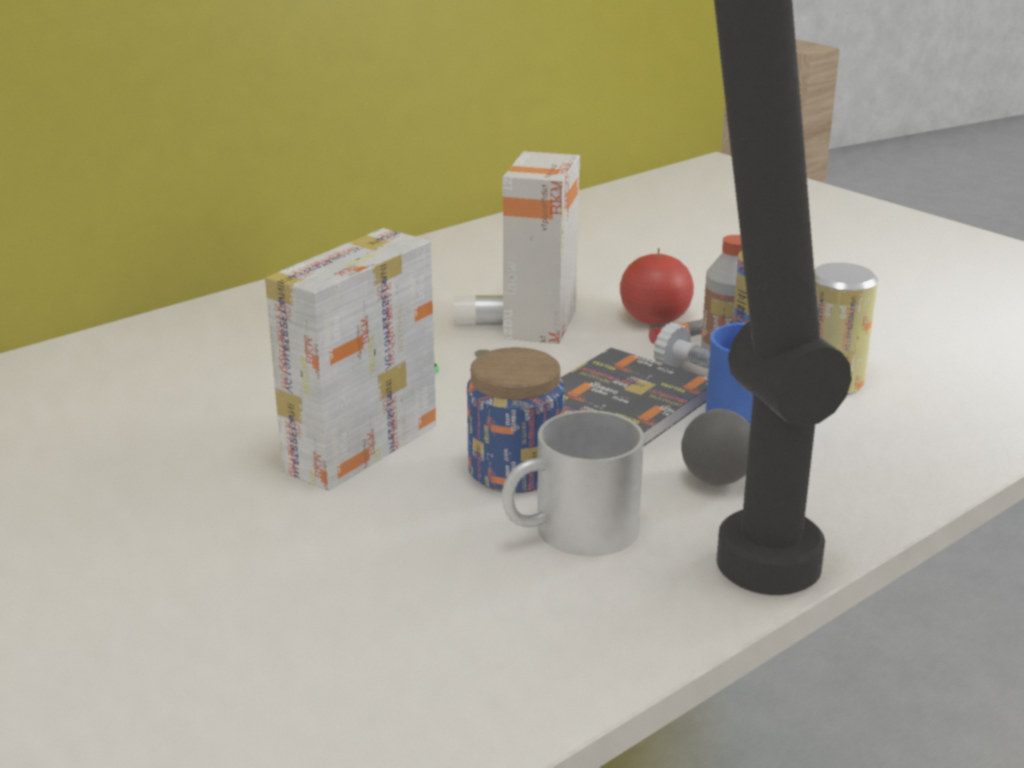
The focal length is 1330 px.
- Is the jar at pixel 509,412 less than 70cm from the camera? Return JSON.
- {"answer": false}
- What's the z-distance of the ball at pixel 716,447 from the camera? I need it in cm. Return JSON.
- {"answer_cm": 114.9}
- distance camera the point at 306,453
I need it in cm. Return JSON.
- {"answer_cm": 117.8}
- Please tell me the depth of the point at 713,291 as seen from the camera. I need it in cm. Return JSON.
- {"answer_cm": 139.2}
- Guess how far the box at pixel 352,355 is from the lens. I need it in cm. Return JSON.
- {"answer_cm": 115.6}
